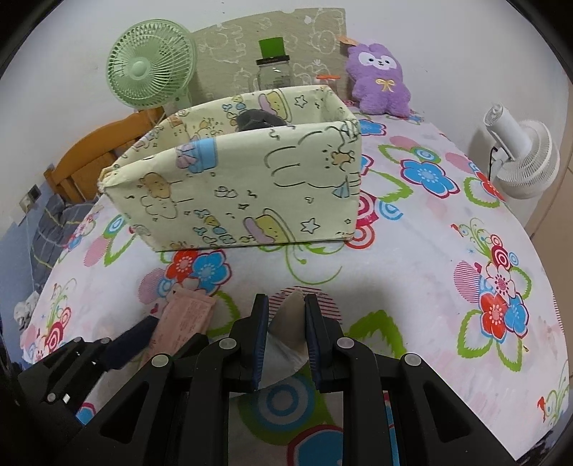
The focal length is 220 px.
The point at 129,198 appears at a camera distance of 0.135 m.
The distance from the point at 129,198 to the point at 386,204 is 0.227 m.
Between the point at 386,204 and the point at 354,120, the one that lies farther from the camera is the point at 386,204.
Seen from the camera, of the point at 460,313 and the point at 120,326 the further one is the point at 120,326.
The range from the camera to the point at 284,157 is 0.115 m.
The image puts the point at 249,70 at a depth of 0.448 m.
